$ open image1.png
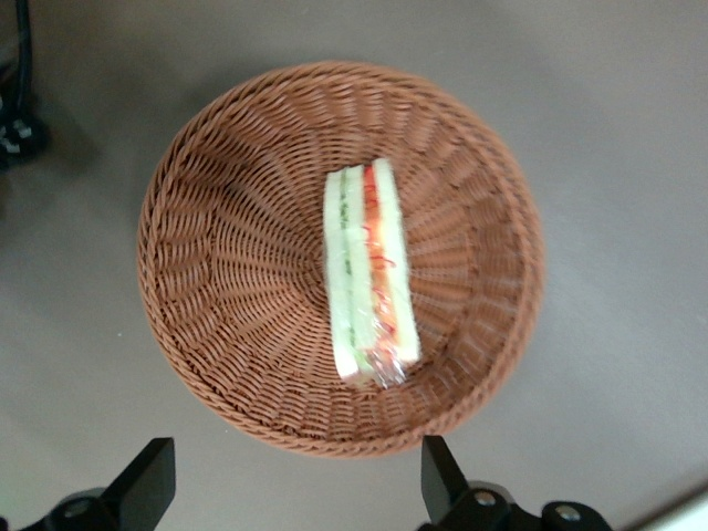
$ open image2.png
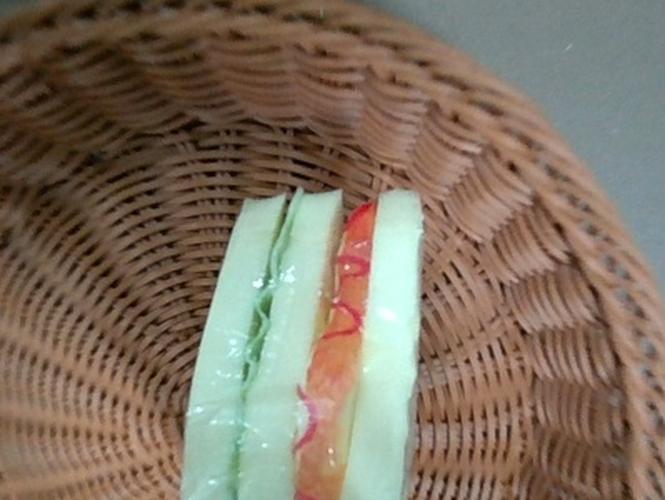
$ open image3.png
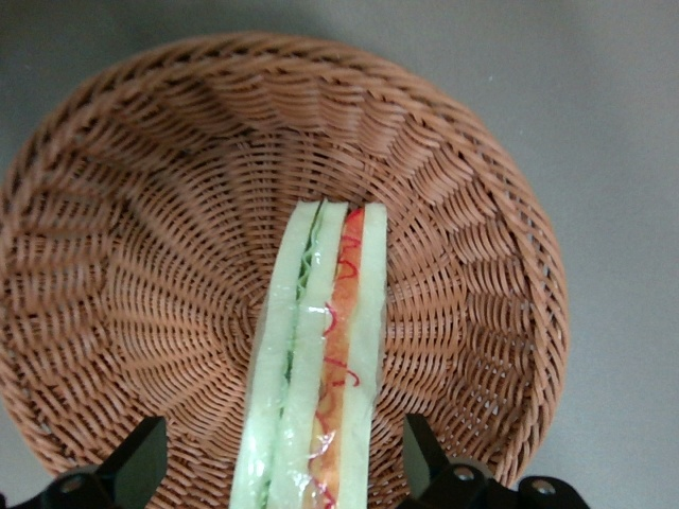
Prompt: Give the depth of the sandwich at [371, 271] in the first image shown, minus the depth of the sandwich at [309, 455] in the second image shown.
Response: 135 mm

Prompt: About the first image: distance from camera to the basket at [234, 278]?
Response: 354 mm

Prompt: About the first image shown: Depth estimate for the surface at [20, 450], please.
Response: 429 mm

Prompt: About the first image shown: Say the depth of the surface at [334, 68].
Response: 270 mm

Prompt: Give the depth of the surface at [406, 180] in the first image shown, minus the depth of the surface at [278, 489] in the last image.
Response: 181 mm

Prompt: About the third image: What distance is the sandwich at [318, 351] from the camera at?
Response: 163 mm

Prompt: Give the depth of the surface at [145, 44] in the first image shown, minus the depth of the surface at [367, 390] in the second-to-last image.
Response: 196 mm

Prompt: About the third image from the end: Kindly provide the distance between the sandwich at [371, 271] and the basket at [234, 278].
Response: 145 mm

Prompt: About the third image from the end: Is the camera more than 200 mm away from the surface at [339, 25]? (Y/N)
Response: Y

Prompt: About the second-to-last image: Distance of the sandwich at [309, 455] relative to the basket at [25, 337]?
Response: 164 mm

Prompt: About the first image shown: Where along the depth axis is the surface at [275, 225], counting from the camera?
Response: 338 mm

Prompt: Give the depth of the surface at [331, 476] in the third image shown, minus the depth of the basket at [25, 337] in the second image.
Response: -101 mm

